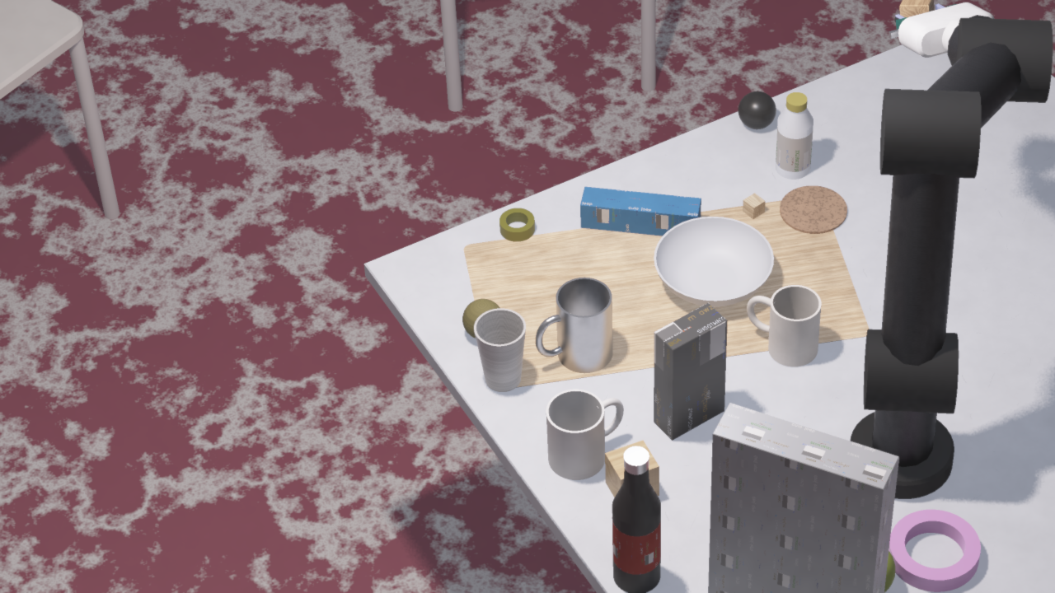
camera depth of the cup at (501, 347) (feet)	10.8
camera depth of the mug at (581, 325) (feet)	10.9
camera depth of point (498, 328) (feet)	11.0
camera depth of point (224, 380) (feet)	14.4
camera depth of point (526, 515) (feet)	13.6
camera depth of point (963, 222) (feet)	11.7
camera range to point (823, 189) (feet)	11.9
